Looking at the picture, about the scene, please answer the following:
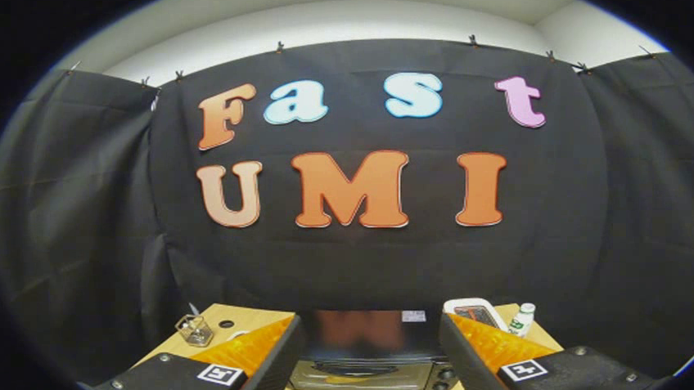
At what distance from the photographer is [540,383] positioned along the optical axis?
0.046m

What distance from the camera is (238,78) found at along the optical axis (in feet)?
3.036

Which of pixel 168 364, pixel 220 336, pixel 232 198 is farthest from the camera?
pixel 232 198

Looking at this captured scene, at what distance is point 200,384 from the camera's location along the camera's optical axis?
57 mm

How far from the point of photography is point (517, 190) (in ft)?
2.545

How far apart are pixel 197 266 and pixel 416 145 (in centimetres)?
105.0

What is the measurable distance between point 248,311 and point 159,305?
49.3 cm

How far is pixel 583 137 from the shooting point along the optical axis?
0.700m

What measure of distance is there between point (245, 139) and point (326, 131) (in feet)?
1.009

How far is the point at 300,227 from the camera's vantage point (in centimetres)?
91.1

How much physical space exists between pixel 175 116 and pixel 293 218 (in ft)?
2.527

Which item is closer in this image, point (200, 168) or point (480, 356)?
point (480, 356)

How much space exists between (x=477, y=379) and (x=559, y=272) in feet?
3.338

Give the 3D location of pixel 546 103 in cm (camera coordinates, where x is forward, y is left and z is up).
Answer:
(73.4, -71.5, 42.7)

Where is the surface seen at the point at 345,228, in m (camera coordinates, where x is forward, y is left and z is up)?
(0.882, 0.005, -0.127)

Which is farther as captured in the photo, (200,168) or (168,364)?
(200,168)

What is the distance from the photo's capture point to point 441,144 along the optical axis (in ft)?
2.674

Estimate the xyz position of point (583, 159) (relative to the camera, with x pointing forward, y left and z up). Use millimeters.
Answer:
(705, -870, 198)

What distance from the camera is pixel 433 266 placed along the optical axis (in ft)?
2.747

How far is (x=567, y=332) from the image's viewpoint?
68.4 cm

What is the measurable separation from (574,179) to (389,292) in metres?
0.848

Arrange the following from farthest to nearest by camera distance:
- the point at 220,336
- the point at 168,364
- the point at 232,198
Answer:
the point at 232,198 > the point at 220,336 > the point at 168,364
